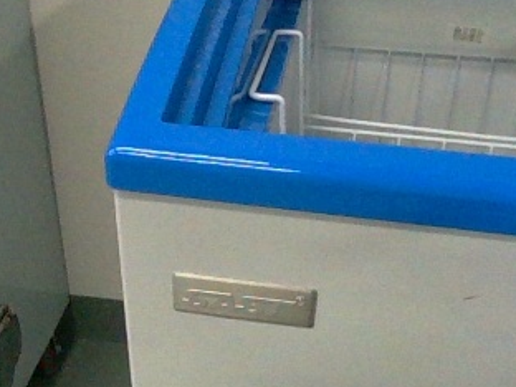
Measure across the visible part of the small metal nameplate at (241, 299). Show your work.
Real span ≈ 7.2 cm
Edges: (174, 291), (315, 309)
Span in pixels = √((315 - 174)² + (309 - 291)²) = 142 px
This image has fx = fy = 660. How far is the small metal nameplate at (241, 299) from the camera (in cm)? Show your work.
Depth = focal length × real span / span in pixels = 660 × 7.2 / 142 = 33.5 cm
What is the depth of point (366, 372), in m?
0.343
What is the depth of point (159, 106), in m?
0.324
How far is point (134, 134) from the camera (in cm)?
30.9
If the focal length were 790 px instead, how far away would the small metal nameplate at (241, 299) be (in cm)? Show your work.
Depth = focal length × real span / span in pixels = 790 × 7.2 / 142 = 40.1 cm
